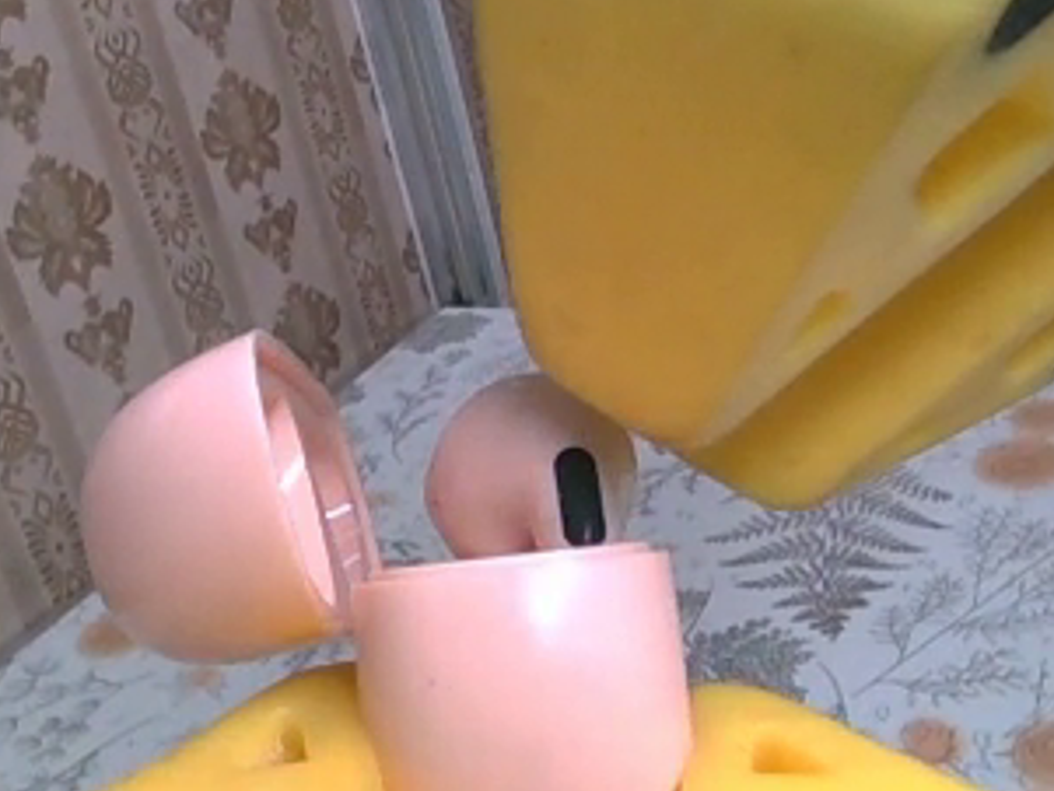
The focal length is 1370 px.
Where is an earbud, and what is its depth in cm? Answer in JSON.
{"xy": [519, 460], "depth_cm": 9.4}
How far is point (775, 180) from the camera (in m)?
0.07
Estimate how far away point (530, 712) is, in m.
0.07
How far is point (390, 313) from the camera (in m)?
0.92
